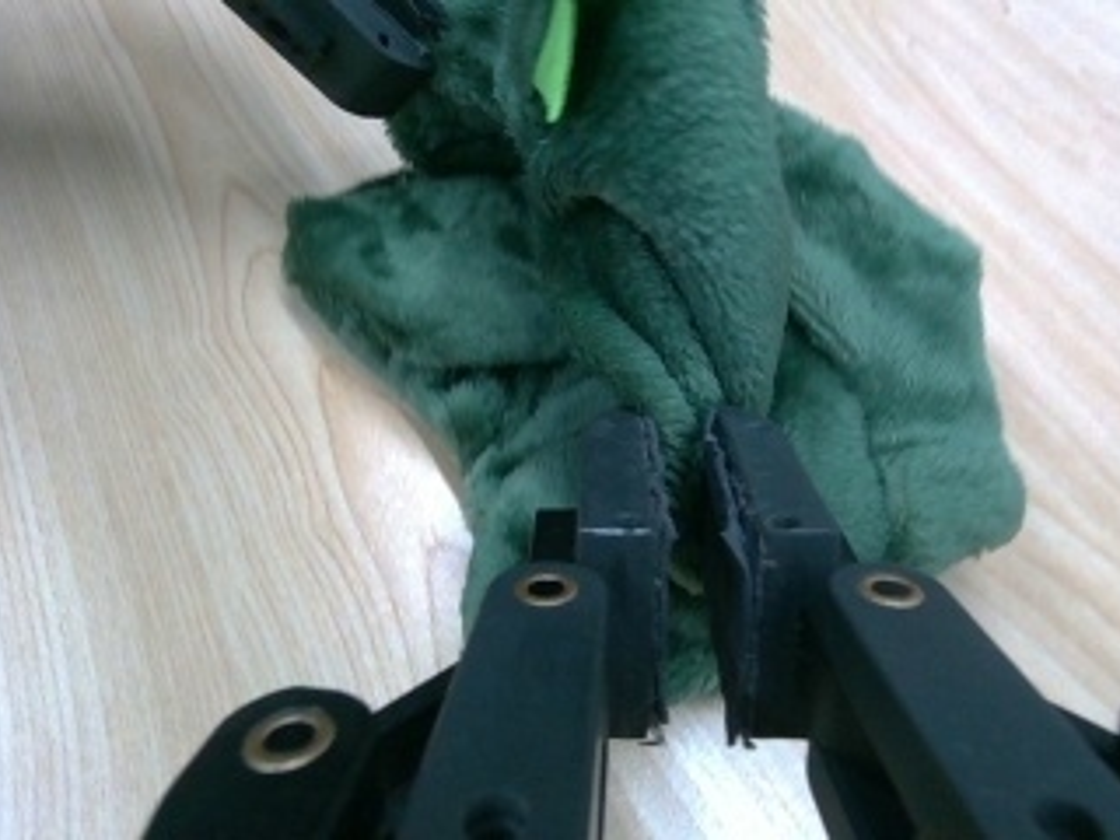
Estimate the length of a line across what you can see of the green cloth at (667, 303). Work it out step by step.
Real span: about 10.8 cm
Endpoints: (434, 425), (893, 186)
Span in pixels = sqrt((893 - 434)^2 + (425 - 186)^2) = 517 px
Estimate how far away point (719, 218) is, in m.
0.101
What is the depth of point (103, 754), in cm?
13.5
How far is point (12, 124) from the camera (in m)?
0.218
